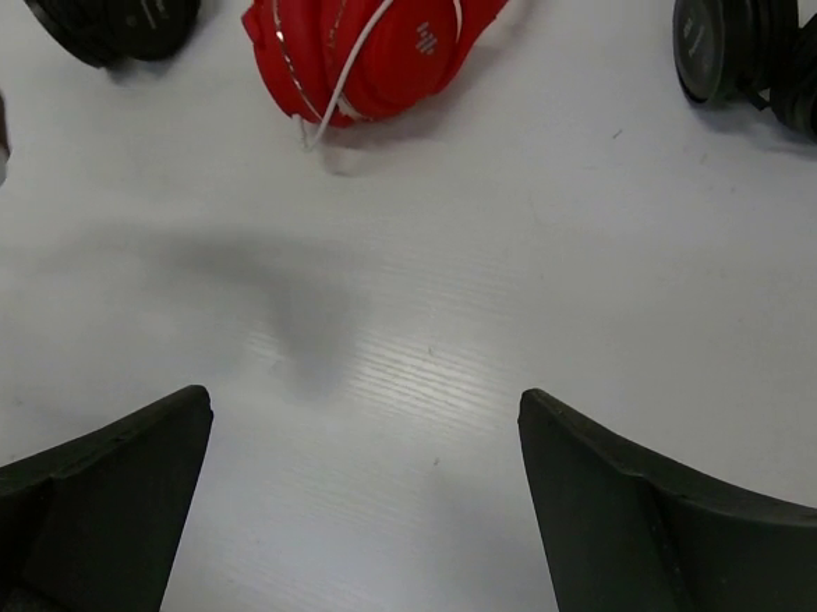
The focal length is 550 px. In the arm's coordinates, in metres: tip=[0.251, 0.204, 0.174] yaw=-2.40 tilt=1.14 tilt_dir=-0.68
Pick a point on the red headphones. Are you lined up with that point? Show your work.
Red headphones: pixel (418, 42)
Where the gripper would land if lowered straight down: (469, 435)
Gap right in the picture: about -0.008 m
Gap up in the picture: about 0.207 m
Picture right, in the arm's axes = (cos(yaw), sin(yaw)) = (cos(-2.40), sin(-2.40)) = (-0.737, -0.675)
Picture up, in the arm's axes = (-sin(yaw), cos(yaw)) = (0.675, -0.737)
Move = gap right * picture right + gap up * picture up = -0.008 * (-0.737, -0.675) + 0.207 * (0.675, -0.737) = (0.146, -0.147) m
New position = tip + move = (0.251, 0.204) + (0.146, -0.147) = (0.397, 0.057) m
Length of the move = sqrt(0.146^2 + (-0.147)^2) = 0.207 m
Lined up (within 0.02 m)? 0.207 >= 0.02, so no
